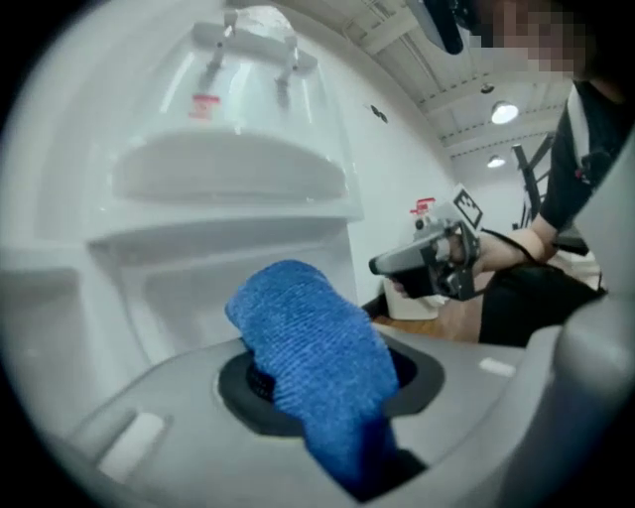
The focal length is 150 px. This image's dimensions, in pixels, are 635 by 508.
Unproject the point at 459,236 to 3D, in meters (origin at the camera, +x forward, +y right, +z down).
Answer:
(0.169, 0.197, -0.024)

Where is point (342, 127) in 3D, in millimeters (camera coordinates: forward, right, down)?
(198, 33, -202)

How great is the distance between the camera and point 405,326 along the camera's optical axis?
1.395ft

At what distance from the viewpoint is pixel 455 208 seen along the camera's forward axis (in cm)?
16.5

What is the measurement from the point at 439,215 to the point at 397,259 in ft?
0.366

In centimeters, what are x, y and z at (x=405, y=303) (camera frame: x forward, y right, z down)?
(47.1, 29.1, 17.5)

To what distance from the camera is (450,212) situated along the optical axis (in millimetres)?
173

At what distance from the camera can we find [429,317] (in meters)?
0.436

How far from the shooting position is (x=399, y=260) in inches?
6.83

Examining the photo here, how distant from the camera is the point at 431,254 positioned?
0.165 metres

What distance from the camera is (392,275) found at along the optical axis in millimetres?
185

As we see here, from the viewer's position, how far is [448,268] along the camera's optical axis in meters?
0.178

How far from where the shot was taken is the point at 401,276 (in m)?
0.188
